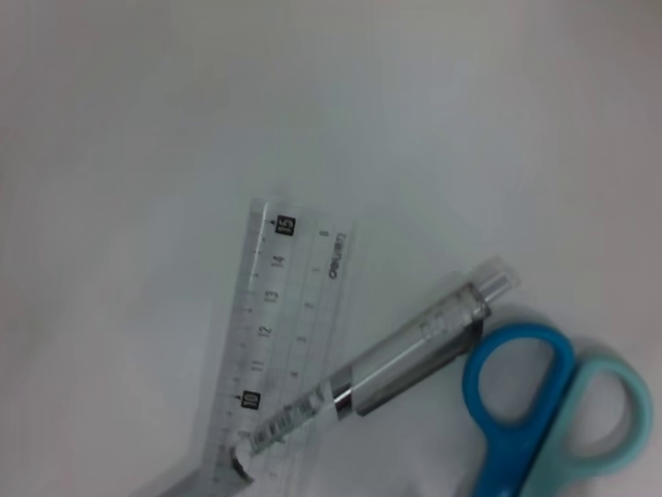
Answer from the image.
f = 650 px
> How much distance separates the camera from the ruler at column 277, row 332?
185 millimetres
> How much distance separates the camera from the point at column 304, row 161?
192 millimetres
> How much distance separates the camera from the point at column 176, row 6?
195 millimetres
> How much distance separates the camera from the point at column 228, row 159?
194 millimetres
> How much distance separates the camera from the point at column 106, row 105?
198 millimetres
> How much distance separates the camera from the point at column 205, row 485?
193 millimetres
